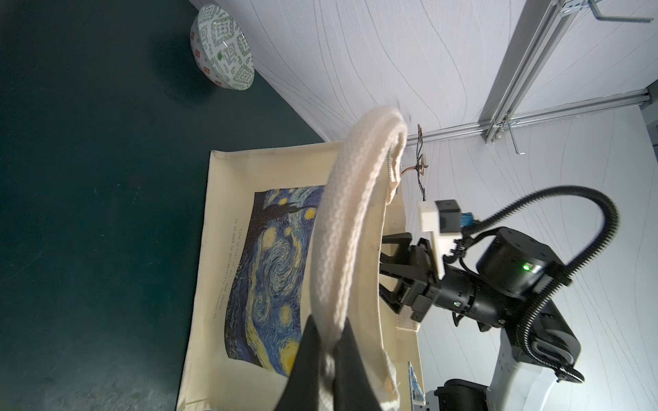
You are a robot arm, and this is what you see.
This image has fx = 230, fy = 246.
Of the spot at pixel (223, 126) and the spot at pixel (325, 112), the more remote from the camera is the spot at pixel (325, 112).
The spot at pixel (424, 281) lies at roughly 285 millimeters from the camera.
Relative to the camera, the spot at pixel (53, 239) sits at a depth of 214 millimeters.
